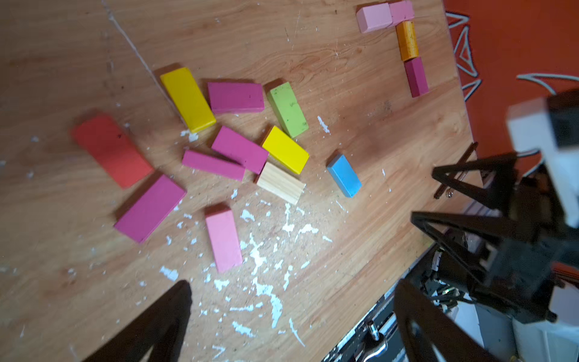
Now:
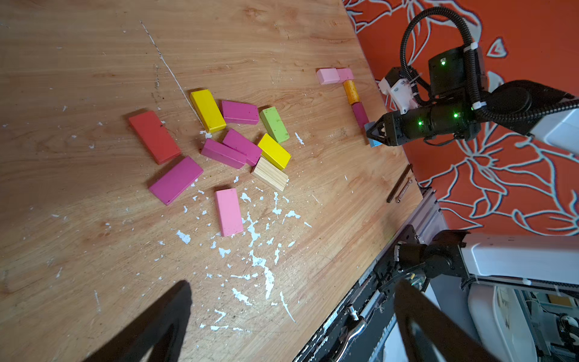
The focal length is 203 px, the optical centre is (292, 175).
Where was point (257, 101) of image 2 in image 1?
[263, 74]
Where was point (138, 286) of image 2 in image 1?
hidden
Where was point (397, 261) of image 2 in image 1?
[435, 270]
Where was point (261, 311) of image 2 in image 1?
[266, 341]
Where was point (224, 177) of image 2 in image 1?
[218, 193]
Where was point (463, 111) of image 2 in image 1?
moved
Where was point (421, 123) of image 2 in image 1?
moved
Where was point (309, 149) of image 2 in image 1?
[336, 138]
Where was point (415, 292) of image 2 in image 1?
on the gripper
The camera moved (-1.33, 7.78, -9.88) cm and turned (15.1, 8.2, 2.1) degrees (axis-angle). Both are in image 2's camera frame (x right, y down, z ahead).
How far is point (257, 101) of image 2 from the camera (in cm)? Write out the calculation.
Same point in image 1: (263, 74)
Lens distortion: small, but non-square pixels can throw off triangulation
Depth ≈ 36.8 cm
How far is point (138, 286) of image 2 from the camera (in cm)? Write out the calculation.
Same point in image 1: hidden, so can't triangulate
Depth ≈ 22.5 cm
